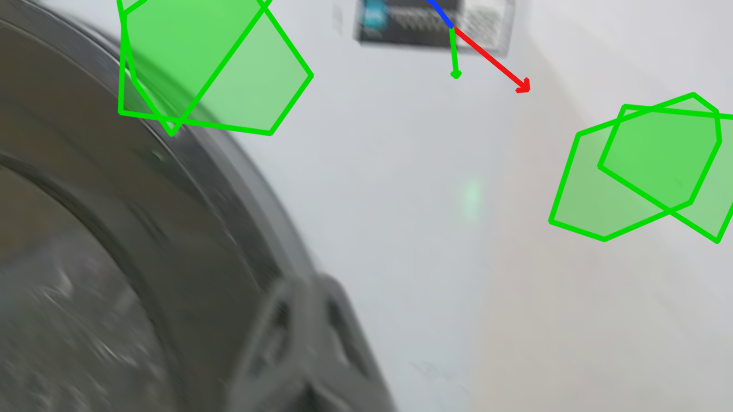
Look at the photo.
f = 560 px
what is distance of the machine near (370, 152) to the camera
28.4 centimeters from the camera.

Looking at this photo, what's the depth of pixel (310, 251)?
Looks like 29.4 centimeters.

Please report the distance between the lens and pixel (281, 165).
Pixel (281, 165) sits about 29.1 centimeters away.

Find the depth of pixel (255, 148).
Approximately 29.1 centimeters.

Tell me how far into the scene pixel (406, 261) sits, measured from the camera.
Maybe 28.8 centimeters.

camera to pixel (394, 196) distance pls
Looks like 28.5 centimeters.

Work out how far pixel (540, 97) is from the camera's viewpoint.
Approximately 75.8 centimeters.

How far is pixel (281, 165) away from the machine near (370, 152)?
Best guess: 4.7 centimeters.

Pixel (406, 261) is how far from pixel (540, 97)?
I get 53.6 centimeters.

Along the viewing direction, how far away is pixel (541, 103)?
75.9 centimeters.

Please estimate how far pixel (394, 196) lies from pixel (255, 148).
roughly 7.6 centimeters

